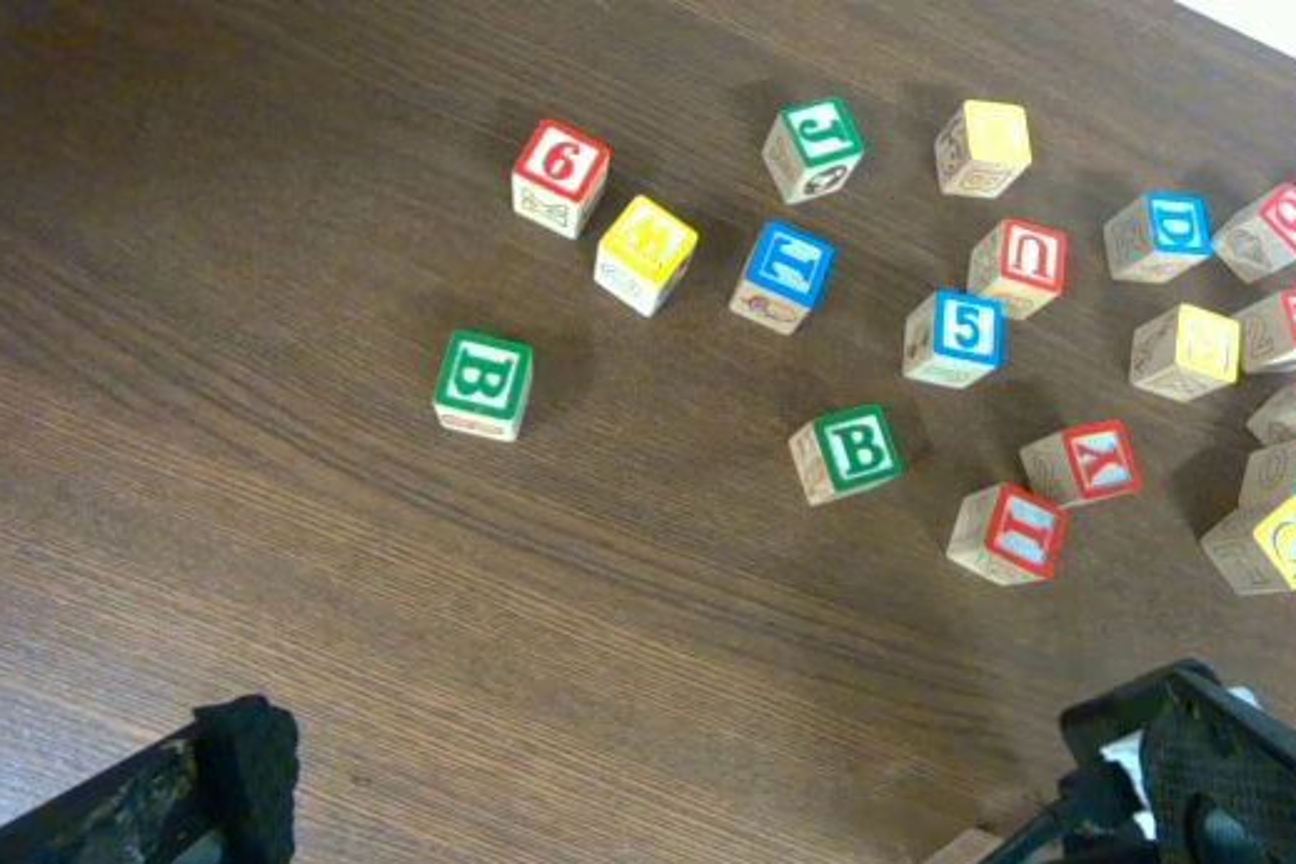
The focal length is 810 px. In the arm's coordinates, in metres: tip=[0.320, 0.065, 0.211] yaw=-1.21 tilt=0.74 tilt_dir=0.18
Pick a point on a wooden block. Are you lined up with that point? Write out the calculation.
Wooden block: pixel (485, 375)
Going straight down, the gripper lands at: (592, 696)
Error right in the image ≈ -0.046 m
Error up in the image ≈ 0.114 m
Image right, in the arm's axes = (cos(yaw), sin(yaw)) = (cos(-1.21), sin(-1.21)) = (0.353, -0.936)
Image up, in the arm's axes = (-sin(yaw), cos(yaw)) = (0.936, 0.353)
Move = error right · image right + error up · image up = -0.046 · (0.353, -0.936) + 0.114 · (0.936, 0.353) = (0.090, 0.083) m
Target = tip + move = (0.320, 0.065) + (0.090, 0.083) = (0.410, 0.148) m
Length of the move = √(0.090² + 0.083²) = 0.122 m
Lined up (within 0.02 m)? 0.122 ≥ 0.02, so no
